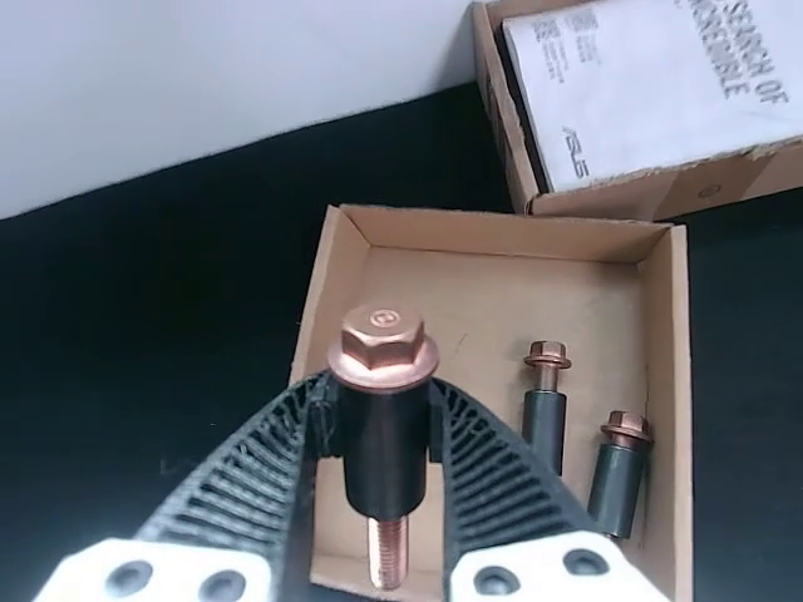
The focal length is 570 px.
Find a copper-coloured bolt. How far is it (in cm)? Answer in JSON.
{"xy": [547, 358], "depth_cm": 23.9}
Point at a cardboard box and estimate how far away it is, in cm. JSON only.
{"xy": [494, 282], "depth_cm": 27.2}
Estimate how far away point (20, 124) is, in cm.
29.2
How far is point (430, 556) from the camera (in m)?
0.237
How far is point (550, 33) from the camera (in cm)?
27.1
